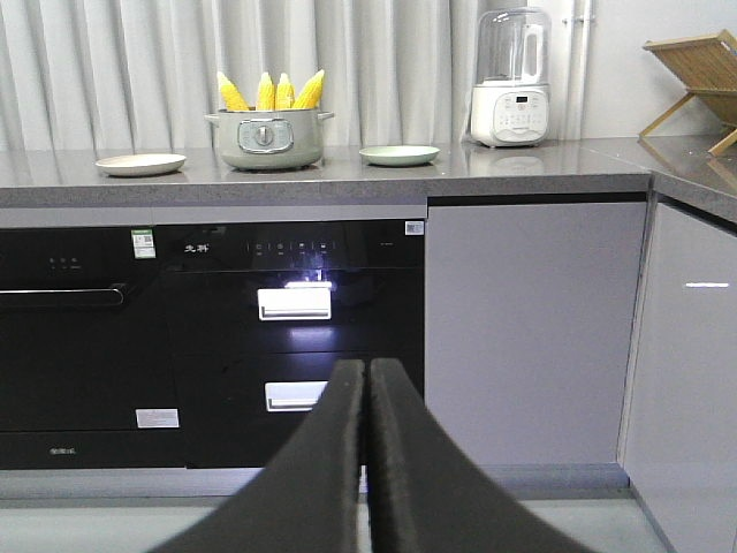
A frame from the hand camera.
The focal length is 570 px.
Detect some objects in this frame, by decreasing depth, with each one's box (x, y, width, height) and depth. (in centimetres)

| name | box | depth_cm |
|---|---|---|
| white blender | [471, 8, 79, 138] | 153.2 |
| wooden rack | [639, 30, 98, 126] | 142.9 |
| yellow corn cob | [257, 73, 18, 38] | 141.4 |
| yellow corn cob | [275, 73, 20, 36] | 140.8 |
| yellow corn cob | [218, 71, 33, 40] | 134.3 |
| yellow corn cob | [292, 70, 33, 38] | 133.3 |
| white plate | [359, 145, 80, 22] | 131.0 |
| white plate | [96, 153, 91, 23] | 127.2 |
| gray cooking pot | [205, 108, 129, 61] | 125.6 |

